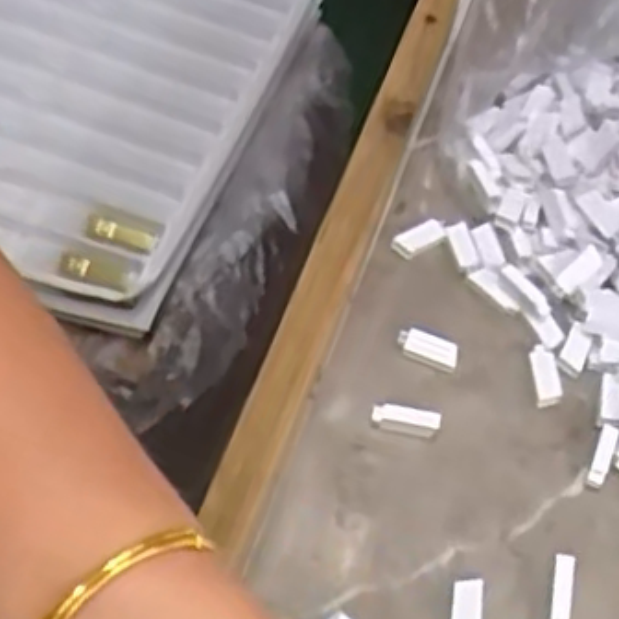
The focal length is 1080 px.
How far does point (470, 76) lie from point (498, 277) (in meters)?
0.094

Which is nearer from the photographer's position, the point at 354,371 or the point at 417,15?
the point at 354,371

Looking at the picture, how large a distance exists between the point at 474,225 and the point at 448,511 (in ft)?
0.416

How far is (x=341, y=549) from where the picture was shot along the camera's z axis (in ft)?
1.278

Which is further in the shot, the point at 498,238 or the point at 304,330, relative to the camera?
the point at 498,238

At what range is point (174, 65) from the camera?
736mm

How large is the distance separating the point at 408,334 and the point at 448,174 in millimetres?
84

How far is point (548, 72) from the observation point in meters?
0.485

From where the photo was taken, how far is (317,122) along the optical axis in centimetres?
76.1

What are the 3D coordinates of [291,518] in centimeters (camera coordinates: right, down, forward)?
(-0.6, 7.5, 39.7)

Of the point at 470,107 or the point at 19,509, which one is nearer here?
the point at 19,509

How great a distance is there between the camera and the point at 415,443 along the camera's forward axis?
1.355 ft

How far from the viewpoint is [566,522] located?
1.309ft

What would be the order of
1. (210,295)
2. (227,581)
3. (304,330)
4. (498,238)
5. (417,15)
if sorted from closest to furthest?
(227,581) < (304,330) < (498,238) < (417,15) < (210,295)

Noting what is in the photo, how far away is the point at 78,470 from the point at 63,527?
16 millimetres

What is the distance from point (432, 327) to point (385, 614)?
0.117 meters

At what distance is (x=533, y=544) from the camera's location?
1.296ft

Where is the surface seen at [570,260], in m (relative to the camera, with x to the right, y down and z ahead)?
(0.109, -0.020, 0.447)

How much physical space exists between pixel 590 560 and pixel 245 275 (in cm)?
34.0

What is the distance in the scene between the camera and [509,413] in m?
0.423

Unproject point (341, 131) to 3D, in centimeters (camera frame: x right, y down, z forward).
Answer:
(2.3, -13.0, 78.1)

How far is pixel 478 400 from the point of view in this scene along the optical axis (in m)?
0.424

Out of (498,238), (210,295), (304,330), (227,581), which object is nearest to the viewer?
(227,581)
